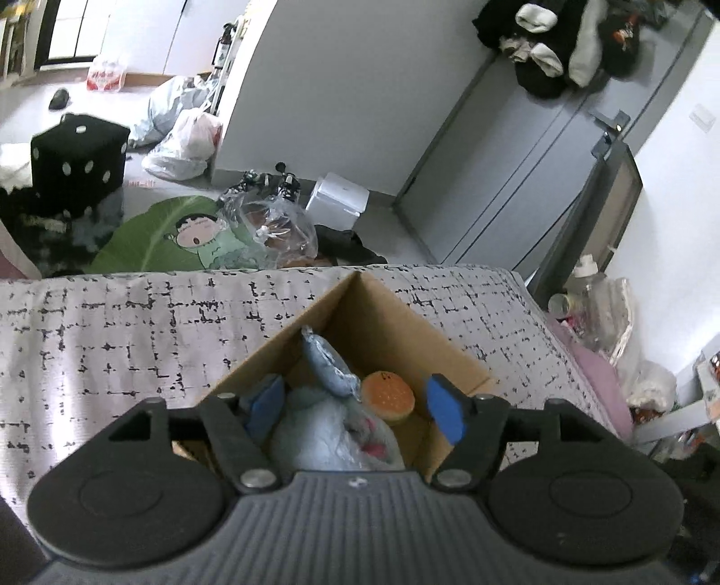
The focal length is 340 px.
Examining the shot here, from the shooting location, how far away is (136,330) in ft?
0.780

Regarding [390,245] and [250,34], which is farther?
[390,245]

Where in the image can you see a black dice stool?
(77, 158)

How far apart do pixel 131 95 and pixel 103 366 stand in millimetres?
2037

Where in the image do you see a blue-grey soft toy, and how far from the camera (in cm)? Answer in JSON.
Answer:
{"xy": [326, 365], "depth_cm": 22.1}

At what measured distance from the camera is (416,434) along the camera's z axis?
29.4cm

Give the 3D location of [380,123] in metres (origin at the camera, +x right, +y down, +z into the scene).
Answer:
(0.096, -0.733, 1.246)

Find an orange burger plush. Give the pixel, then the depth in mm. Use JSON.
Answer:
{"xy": [388, 397], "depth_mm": 277}

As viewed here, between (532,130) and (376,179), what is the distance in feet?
2.446

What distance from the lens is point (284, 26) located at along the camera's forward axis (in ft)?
2.563

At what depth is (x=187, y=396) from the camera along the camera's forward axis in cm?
23.5

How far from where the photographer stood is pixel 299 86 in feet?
3.243

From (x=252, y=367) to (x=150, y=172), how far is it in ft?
3.967

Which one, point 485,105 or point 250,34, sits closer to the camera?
point 250,34

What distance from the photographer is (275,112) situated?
1042mm

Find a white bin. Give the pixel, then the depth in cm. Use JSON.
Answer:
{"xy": [338, 198], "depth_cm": 120.2}

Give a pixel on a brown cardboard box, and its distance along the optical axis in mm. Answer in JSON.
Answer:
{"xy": [387, 315], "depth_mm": 284}

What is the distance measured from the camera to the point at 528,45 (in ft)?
2.555

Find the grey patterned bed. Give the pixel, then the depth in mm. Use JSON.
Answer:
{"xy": [113, 342], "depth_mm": 220}

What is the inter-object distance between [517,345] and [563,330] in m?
0.256

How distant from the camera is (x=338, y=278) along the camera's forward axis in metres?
0.394

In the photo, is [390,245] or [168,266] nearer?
[168,266]

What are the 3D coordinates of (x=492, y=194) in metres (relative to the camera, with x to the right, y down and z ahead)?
(0.542, -0.424, 1.214)
